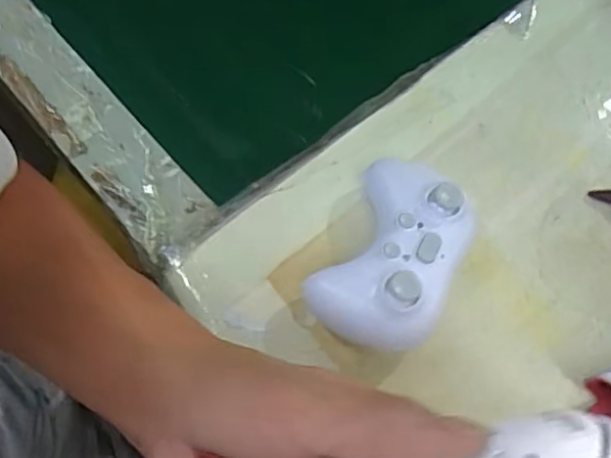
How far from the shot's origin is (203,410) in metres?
0.237

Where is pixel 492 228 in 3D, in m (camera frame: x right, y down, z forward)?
(0.115, 0.000, 0.403)

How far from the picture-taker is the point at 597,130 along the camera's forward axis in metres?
0.441

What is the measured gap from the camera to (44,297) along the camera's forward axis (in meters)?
0.332

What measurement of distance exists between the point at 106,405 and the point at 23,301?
3.51 inches

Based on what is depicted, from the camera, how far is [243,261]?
0.369 metres

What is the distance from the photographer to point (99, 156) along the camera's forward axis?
402mm

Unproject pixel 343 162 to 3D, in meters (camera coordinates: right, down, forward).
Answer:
(0.024, -0.042, 0.406)

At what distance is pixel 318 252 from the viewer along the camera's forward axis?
38.5 centimetres

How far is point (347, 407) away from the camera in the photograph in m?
0.207

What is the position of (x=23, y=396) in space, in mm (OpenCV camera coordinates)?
(-216, 129, 487)

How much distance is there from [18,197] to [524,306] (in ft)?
0.984

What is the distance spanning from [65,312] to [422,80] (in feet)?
0.900

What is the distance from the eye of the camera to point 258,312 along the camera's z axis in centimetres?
36.1

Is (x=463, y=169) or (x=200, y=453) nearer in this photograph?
(x=200, y=453)

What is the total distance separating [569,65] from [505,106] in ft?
0.220

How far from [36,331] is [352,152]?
0.696 feet

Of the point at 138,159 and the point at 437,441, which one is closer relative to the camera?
the point at 437,441

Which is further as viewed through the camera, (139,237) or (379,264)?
(139,237)

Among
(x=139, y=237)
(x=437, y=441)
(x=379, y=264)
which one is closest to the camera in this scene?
(x=437, y=441)

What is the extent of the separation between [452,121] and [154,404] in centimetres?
27.1

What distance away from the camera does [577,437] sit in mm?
220

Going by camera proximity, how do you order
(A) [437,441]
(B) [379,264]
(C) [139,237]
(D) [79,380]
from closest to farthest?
(A) [437,441]
(D) [79,380]
(B) [379,264]
(C) [139,237]
